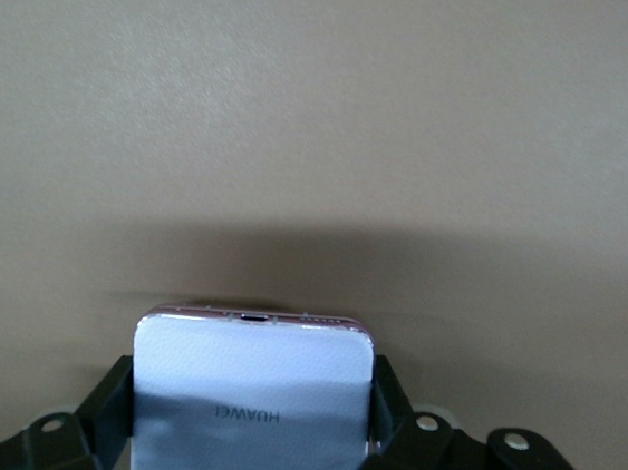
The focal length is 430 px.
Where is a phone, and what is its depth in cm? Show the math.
Pixel: (240, 389)
Edge pixels: (134, 386), (369, 392)
Apparent size = √((369 - 134)² + (392 - 386)²) = 235 px
True size ≈ 7.3 cm
Distance = focal length · true size / apparent size = 430 · 7.3 / 235 = 13.4 cm
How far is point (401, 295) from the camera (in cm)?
16.7
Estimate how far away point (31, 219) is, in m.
0.160
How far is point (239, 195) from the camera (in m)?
0.161
